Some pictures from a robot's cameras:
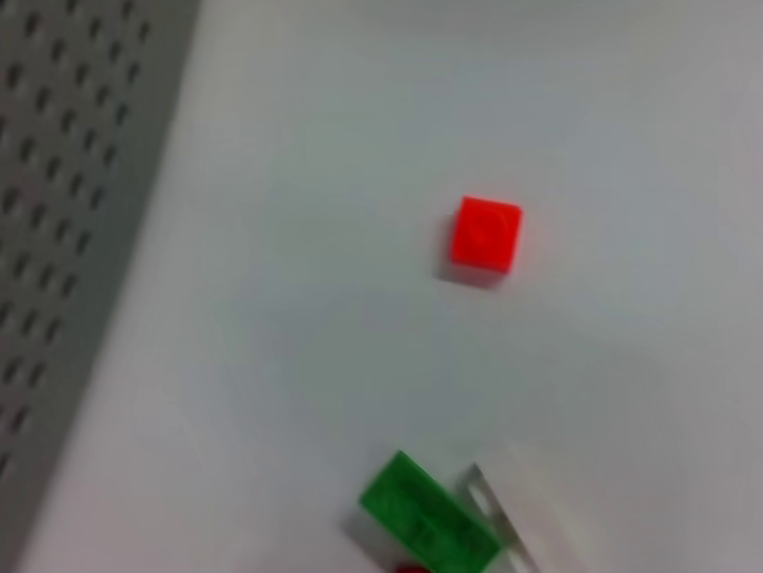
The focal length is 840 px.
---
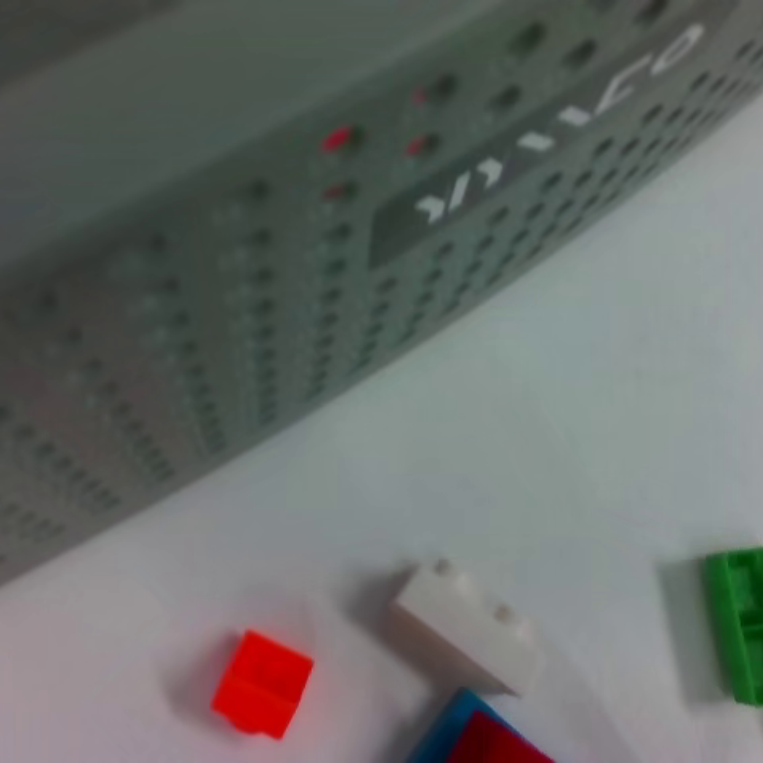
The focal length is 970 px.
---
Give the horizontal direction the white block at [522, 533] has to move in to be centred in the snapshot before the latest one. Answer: left
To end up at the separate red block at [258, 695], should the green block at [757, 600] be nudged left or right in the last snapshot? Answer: left
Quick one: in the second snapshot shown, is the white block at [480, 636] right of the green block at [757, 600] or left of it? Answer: left
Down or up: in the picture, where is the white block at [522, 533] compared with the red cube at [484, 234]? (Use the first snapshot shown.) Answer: down
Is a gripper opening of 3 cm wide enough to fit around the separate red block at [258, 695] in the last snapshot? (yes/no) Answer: yes
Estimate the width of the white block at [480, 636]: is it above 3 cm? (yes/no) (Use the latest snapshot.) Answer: no
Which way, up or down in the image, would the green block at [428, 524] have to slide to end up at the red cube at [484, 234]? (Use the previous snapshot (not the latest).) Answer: up
